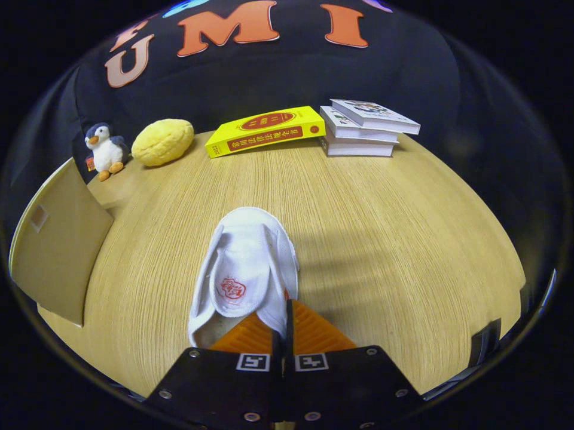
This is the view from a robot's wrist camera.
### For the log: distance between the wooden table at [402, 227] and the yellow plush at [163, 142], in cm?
50.6 cm

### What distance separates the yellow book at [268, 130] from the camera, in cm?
Maybe 36.5 cm.

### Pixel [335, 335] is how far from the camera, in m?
Approximately 0.089 m.

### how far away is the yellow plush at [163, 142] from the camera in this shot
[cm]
That's 36.0 cm.

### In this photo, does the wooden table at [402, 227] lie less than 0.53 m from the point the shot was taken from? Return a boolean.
True

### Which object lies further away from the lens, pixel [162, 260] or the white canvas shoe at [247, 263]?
That would be pixel [162, 260].

